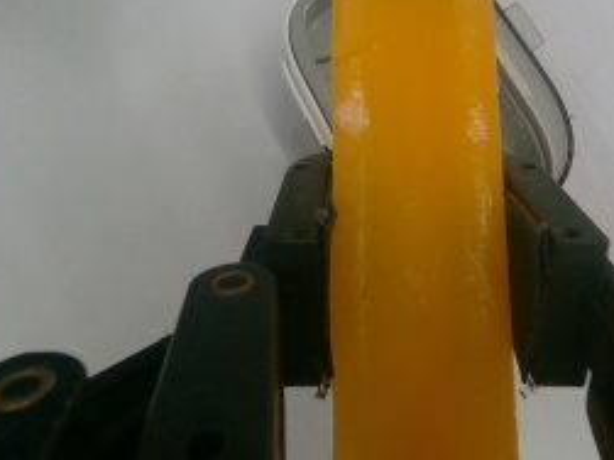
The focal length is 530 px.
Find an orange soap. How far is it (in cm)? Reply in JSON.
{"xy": [419, 228], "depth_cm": 8.6}
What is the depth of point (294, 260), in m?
0.076
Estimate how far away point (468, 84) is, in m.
0.090
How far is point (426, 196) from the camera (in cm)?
8.7
